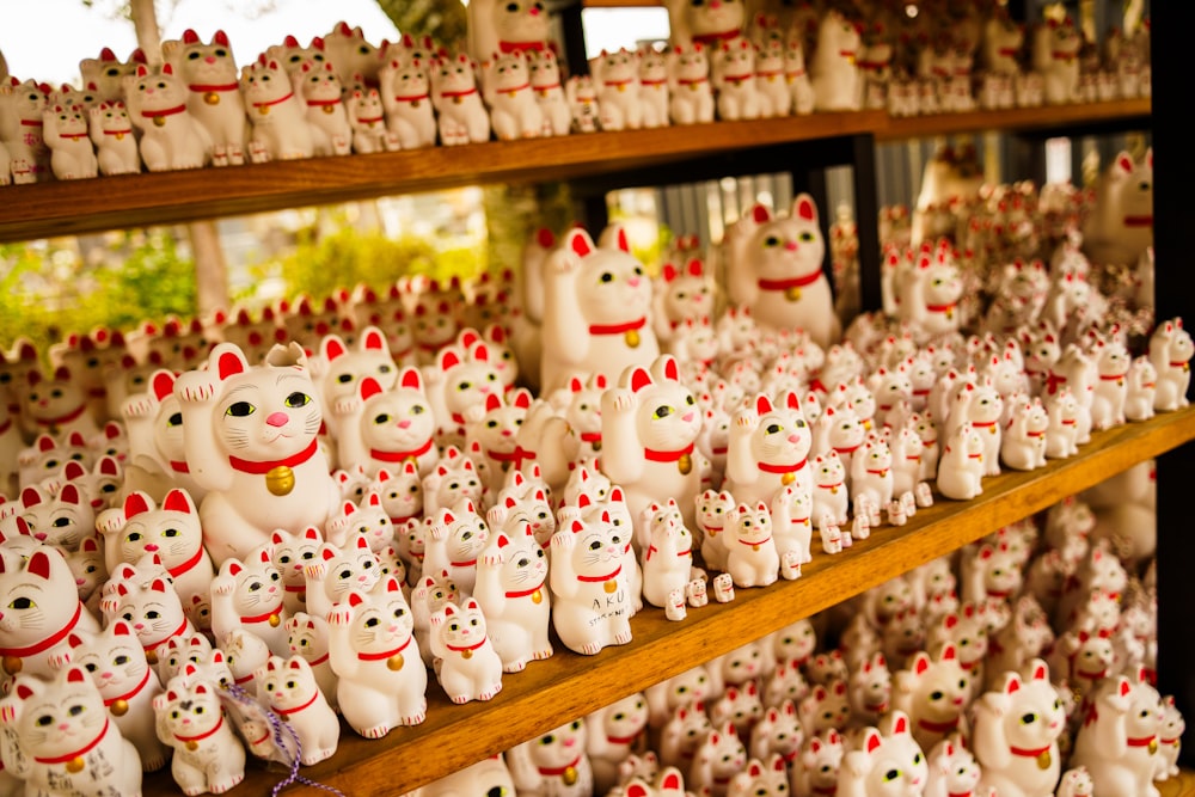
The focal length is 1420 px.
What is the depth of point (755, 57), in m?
2.30
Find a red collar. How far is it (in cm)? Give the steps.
Location: (274, 463)
Edge pixels: (234, 468), (318, 447)
Size in the image = sqrt((318 - 234)**2 + (468 - 447)**2) = 87 px
True size ~ 10.6 cm
Depth = focal length * true size / size in the image = 1420 * 10.6 / 87 = 173.0 cm
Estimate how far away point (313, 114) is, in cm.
194.3
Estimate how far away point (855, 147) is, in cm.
238.2
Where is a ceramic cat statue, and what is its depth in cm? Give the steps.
Location: (253, 448)
Edge pixels: (239, 348), (265, 541)
Size in the image = sqrt((265 - 239)**2 + (541 - 348)**2) = 195 px
True size ~ 23.8 cm
Depth = focal length * true size / size in the image = 1420 * 23.8 / 195 = 173.3 cm
